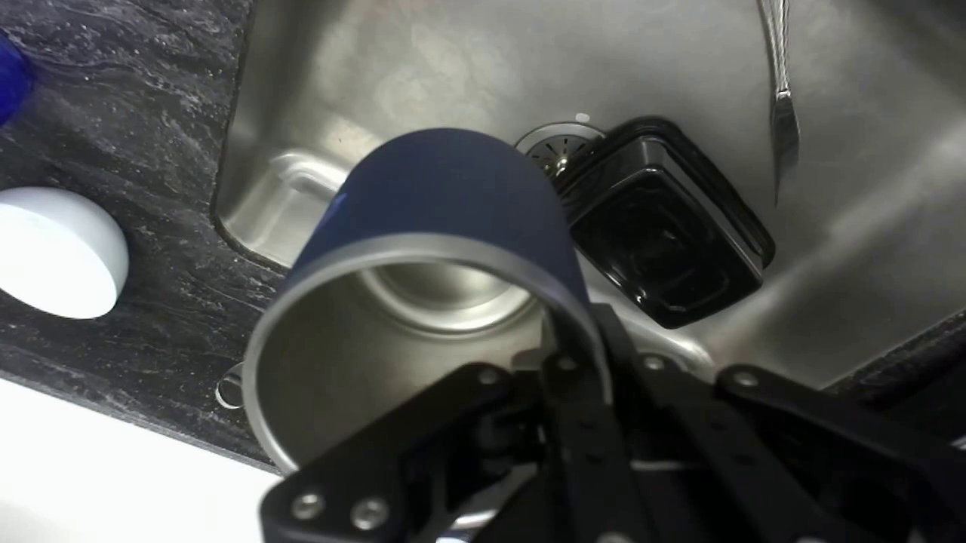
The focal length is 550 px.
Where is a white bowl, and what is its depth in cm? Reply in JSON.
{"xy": [69, 253], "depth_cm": 42.0}
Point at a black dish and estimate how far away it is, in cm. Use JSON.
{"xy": [668, 241], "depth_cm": 51.5}
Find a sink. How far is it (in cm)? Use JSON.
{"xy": [453, 69], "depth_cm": 47.4}
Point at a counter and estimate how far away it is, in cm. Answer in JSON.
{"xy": [159, 181], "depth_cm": 42.1}
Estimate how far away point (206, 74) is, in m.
0.355
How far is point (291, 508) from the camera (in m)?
0.083
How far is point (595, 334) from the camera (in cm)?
13.0
